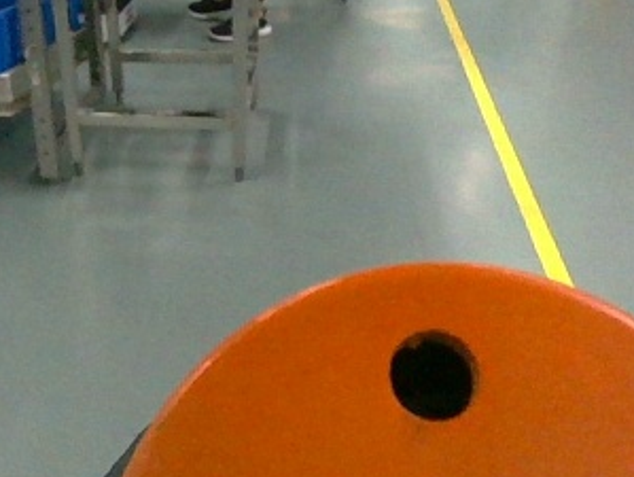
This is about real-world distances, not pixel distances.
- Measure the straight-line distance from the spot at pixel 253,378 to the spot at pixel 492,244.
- approx. 217.4 cm
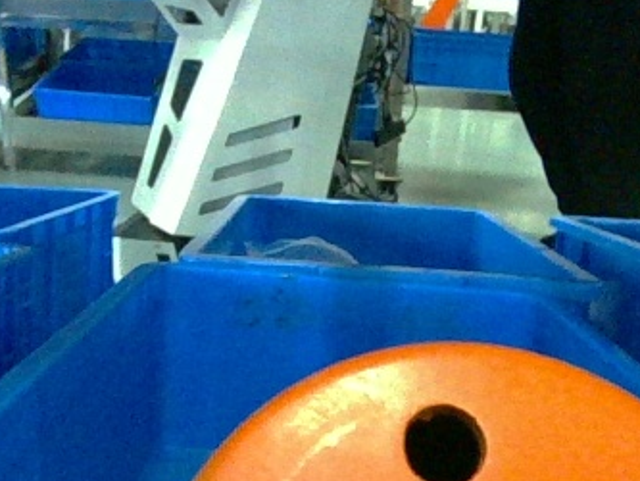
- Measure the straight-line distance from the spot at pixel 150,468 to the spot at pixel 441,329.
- approx. 25.4 cm
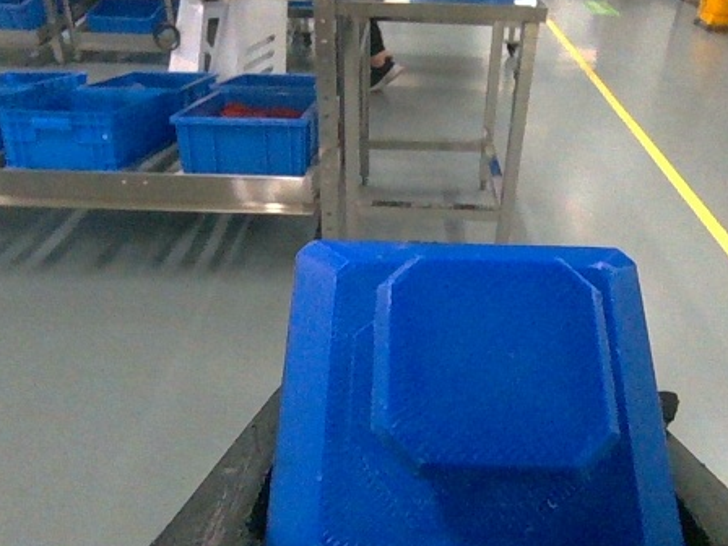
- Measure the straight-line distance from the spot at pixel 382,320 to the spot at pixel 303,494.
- approx. 1.9 cm
